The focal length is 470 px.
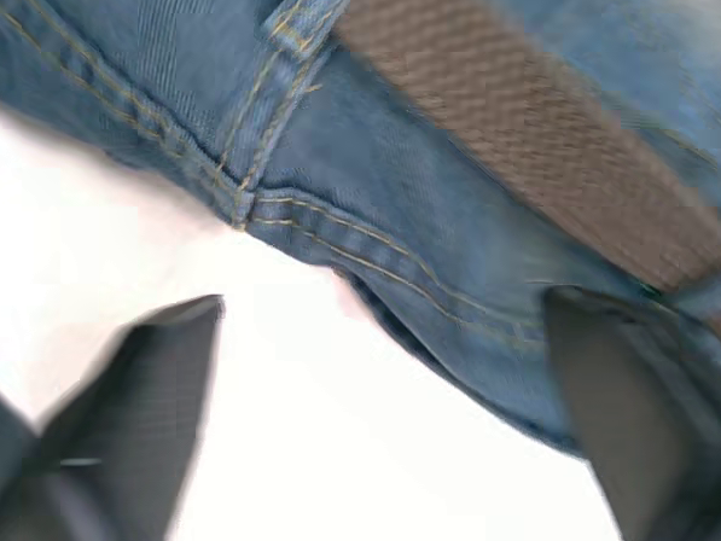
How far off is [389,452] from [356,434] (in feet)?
0.051

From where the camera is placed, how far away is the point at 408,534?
190 millimetres

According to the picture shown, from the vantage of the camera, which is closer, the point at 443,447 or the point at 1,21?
the point at 1,21

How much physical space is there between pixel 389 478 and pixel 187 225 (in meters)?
0.123

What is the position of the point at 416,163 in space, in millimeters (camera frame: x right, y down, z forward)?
(17, -33, 147)

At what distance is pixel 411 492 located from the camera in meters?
0.190

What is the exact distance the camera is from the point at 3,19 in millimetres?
127

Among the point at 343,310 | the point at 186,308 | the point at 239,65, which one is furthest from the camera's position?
the point at 343,310

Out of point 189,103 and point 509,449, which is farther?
point 509,449

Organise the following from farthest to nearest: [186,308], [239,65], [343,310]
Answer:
[343,310] > [239,65] > [186,308]

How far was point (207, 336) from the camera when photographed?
3.82 inches

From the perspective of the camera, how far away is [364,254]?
160 millimetres

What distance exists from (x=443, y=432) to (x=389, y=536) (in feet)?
0.151

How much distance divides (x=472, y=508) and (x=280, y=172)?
0.156 metres

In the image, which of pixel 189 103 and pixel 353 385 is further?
pixel 353 385

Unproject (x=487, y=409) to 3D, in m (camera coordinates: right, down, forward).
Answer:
(0.052, 0.057, 0.193)

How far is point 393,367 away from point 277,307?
0.050m

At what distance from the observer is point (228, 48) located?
12.4cm

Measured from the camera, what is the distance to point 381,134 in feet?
0.469

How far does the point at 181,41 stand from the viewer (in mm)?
124

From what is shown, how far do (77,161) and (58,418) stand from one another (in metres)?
0.122

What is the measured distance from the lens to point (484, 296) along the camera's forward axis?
0.164m

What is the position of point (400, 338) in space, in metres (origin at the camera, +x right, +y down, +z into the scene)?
(0.015, 0.026, 0.182)
